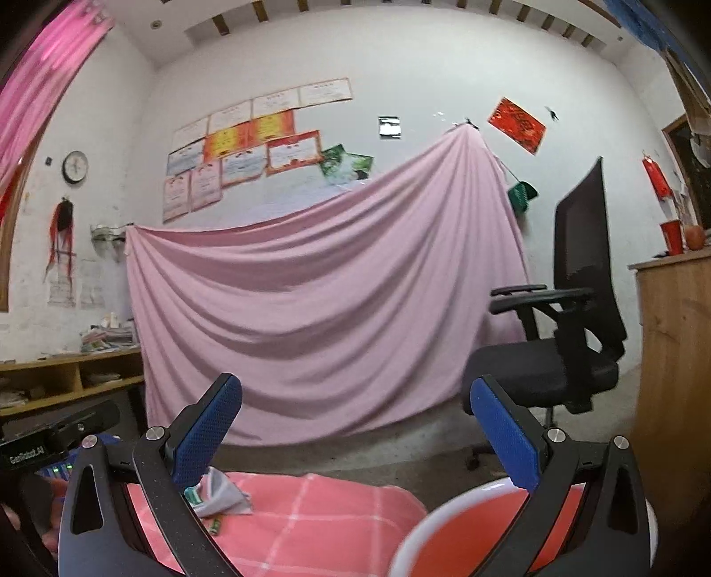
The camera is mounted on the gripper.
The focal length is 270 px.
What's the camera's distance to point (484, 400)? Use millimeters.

93 mm

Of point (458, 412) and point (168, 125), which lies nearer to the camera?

Point (458, 412)

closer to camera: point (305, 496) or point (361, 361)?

Point (305, 496)

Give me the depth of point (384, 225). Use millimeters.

1076 mm

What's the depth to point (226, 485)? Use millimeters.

263 mm

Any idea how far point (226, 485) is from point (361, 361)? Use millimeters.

791 mm

